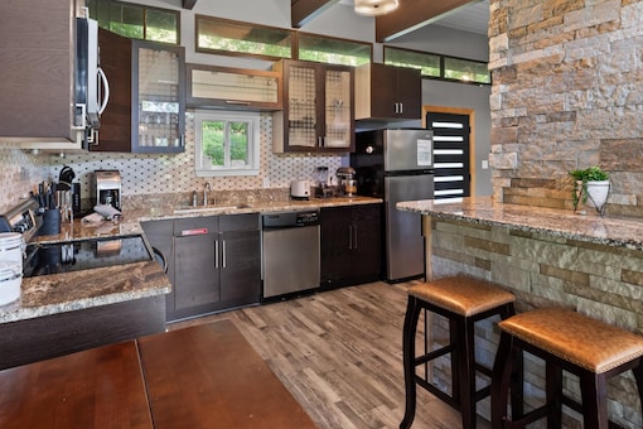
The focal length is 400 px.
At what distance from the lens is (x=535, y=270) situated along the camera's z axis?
1839 millimetres

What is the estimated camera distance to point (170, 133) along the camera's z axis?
3.63m

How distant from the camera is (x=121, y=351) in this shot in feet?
3.34

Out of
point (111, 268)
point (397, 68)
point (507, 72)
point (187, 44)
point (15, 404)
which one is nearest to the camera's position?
point (15, 404)

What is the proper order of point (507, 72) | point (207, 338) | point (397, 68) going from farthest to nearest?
point (397, 68), point (507, 72), point (207, 338)

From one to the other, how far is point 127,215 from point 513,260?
299cm

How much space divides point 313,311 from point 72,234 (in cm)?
208

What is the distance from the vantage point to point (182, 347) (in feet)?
3.47

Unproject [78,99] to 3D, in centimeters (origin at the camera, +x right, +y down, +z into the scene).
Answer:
(-90, -43, 147)

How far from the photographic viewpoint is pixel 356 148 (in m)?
4.88

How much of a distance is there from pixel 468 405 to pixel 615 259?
0.81 m

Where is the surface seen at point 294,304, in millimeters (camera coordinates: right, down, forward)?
(-269, 885, 3911)

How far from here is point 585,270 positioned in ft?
5.36

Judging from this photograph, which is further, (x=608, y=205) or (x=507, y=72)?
(x=507, y=72)

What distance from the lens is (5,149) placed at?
2101 mm

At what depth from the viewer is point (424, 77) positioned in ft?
18.2

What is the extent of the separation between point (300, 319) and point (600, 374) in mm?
2535

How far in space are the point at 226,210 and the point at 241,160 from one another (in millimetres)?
871

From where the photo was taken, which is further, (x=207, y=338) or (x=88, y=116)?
(x=88, y=116)

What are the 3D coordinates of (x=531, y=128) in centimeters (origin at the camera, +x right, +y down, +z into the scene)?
(106, -44, 206)

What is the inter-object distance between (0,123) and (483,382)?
2.40m

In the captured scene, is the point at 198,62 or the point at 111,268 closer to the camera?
the point at 111,268

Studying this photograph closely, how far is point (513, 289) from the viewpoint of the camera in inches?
76.0
